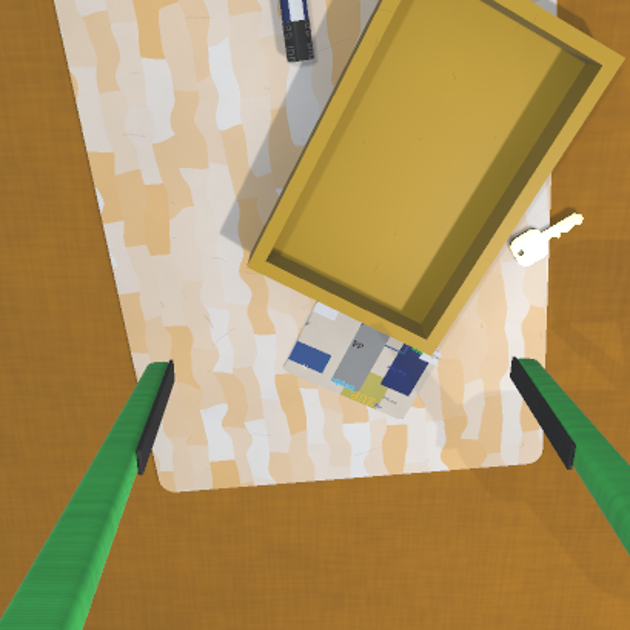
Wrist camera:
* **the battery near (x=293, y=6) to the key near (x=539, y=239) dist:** 0.19 m
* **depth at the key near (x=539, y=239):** 0.41 m
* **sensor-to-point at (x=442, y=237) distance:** 0.41 m
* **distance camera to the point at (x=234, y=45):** 0.37 m
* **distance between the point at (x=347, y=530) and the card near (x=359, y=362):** 0.13 m
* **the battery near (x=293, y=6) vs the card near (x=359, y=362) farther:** the card
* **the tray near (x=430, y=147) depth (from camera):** 0.39 m
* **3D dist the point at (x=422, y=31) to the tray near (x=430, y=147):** 0.06 m
